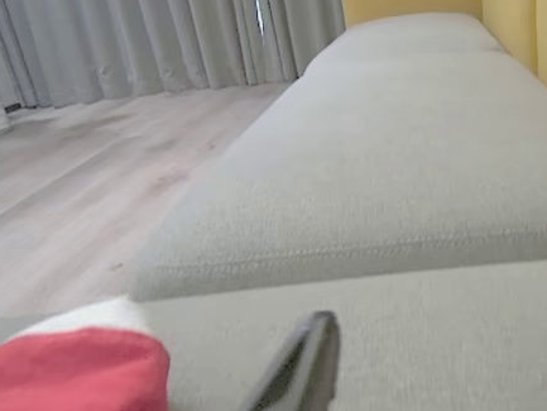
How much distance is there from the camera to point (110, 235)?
174.6cm

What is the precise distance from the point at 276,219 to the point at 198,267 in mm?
85

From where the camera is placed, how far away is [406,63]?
134.7 cm

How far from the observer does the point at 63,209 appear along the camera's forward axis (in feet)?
6.697

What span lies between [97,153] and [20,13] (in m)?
1.610

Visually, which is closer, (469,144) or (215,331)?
(215,331)

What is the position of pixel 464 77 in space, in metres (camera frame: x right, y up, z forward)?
(0.344, 0.237, 1.125)

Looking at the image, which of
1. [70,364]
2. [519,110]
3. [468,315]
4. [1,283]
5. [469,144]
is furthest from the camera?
[1,283]

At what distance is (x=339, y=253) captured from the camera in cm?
58.0

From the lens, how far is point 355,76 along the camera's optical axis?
1259mm

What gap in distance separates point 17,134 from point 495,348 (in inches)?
131.25

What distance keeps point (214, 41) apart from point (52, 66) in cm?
91.7

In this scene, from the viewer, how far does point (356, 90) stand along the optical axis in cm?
112.0

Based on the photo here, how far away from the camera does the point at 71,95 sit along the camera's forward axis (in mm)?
4000

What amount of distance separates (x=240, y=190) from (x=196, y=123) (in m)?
2.317

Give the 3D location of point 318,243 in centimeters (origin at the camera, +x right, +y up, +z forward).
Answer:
(4.2, -3.5, 59.2)

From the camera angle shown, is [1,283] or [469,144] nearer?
[469,144]

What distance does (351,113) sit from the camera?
94.1cm

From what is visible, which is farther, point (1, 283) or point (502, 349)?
point (1, 283)

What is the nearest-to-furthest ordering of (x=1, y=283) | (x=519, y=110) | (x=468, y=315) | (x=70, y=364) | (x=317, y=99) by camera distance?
(x=70, y=364), (x=468, y=315), (x=519, y=110), (x=317, y=99), (x=1, y=283)

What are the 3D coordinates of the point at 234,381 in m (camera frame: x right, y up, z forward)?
(-0.020, -0.089, 0.323)

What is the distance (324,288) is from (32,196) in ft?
6.472

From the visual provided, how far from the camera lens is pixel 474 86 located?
1.022 meters
